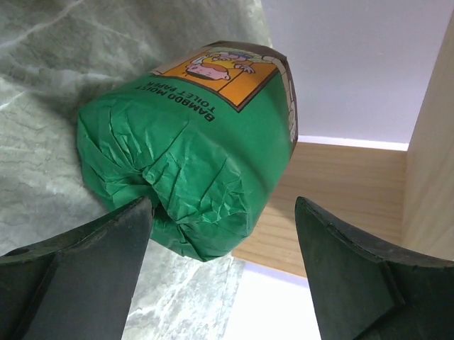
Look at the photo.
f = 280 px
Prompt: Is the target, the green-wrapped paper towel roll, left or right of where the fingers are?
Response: Left

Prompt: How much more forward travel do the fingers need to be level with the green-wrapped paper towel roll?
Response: 0.006m

